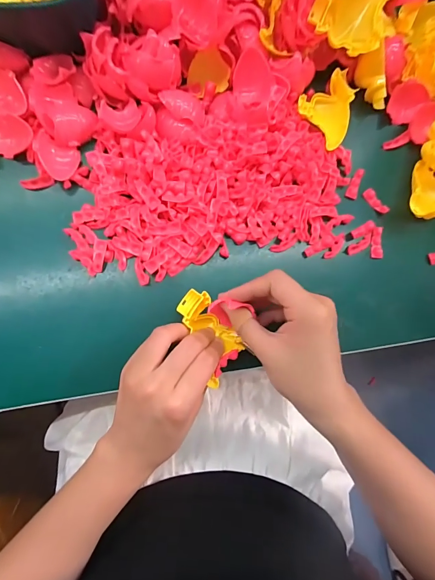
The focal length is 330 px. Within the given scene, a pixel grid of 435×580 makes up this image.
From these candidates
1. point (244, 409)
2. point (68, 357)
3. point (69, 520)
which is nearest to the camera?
point (69, 520)

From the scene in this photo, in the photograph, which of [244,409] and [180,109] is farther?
[244,409]

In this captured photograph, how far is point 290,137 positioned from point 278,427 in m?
0.304

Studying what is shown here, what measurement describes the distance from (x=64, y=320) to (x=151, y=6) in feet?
1.307

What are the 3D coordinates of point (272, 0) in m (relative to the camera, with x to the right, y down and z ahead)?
(0.050, -0.264, 0.304)

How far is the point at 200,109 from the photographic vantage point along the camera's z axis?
1.023ft

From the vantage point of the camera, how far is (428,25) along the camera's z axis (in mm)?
317

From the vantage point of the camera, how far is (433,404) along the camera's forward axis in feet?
3.873

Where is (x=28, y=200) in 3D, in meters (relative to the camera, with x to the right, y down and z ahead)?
(-0.237, -0.113, 0.419)

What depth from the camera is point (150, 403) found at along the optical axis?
0.783 ft

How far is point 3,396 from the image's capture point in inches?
17.13

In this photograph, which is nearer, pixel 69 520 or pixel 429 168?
pixel 69 520

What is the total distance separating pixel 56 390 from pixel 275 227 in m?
0.392

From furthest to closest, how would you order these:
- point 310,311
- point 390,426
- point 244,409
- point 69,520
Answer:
point 390,426 > point 244,409 > point 69,520 > point 310,311

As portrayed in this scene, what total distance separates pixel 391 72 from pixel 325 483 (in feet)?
1.442

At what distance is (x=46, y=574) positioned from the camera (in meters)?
0.259

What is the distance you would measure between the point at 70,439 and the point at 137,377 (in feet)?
0.658

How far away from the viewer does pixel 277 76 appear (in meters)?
0.297

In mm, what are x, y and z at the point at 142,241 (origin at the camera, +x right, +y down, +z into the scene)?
(-69, -44, 306)

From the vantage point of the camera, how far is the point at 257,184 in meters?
0.312

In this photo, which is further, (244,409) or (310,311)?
(244,409)

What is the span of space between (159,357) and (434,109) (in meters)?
0.354

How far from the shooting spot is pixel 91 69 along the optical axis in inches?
11.76
